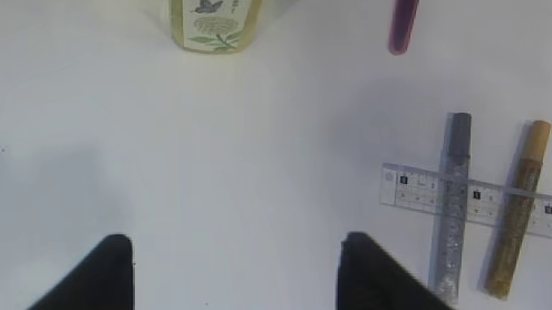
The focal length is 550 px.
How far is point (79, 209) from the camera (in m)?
0.357
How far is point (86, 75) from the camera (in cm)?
38.4
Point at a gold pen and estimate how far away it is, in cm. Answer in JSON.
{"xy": [517, 212], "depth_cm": 37.3}
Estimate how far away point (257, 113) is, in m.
0.387
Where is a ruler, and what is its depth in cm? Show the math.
Pixel: (410, 189)
Edges: (479, 223), (487, 183)
Apparent size = √((487 - 479)² + (223 - 183)²) = 41 px
Real size ≈ 2.7 cm
Distance = focal length · real size / apparent size = 550 · 2.7 / 41 = 36.2 cm
